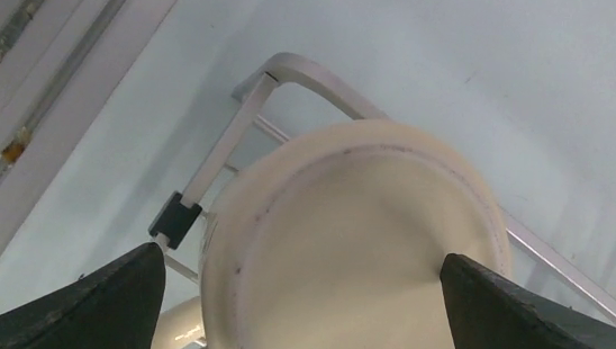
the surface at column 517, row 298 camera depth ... 4 inches.
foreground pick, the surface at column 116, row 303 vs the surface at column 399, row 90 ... The surface at column 116, row 303.
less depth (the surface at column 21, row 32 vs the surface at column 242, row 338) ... The surface at column 242, row 338.
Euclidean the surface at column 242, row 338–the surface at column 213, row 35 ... 7 inches.
